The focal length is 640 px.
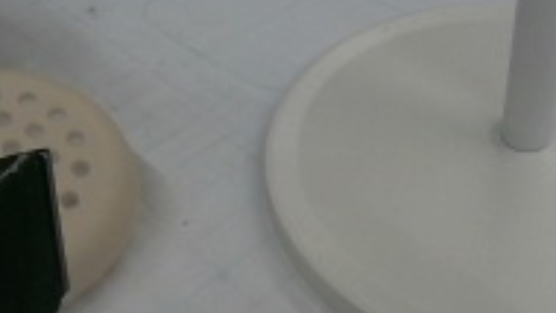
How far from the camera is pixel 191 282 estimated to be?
229 millimetres

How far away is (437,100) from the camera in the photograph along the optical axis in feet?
0.889

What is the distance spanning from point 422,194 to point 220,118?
4.20 inches

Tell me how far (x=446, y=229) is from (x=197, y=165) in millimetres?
110

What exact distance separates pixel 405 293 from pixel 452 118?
0.091m

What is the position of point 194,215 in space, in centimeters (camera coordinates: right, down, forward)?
(-3.3, 2.3, 25.2)

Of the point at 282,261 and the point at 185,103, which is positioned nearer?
the point at 282,261

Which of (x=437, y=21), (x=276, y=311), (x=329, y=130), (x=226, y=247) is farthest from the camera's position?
(x=437, y=21)

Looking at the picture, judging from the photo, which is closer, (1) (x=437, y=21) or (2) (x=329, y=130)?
(2) (x=329, y=130)

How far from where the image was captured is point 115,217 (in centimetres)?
22.2

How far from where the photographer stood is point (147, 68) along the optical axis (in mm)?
334

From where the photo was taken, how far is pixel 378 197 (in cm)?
23.4

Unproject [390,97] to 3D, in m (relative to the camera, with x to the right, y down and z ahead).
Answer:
(0.049, -0.026, 0.277)

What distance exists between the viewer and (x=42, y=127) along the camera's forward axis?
223mm

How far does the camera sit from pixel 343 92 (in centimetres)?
28.3

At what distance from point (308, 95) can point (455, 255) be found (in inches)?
4.14

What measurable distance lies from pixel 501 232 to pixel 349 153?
0.067 m

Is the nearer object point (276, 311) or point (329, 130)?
point (276, 311)

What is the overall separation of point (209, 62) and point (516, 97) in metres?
0.160

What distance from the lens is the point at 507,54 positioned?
11.47 inches

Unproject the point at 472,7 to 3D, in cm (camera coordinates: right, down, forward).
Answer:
(10.0, -7.7, 32.4)

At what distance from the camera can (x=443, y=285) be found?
7.99 inches

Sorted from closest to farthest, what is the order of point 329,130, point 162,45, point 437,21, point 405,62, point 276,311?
point 276,311, point 329,130, point 405,62, point 437,21, point 162,45
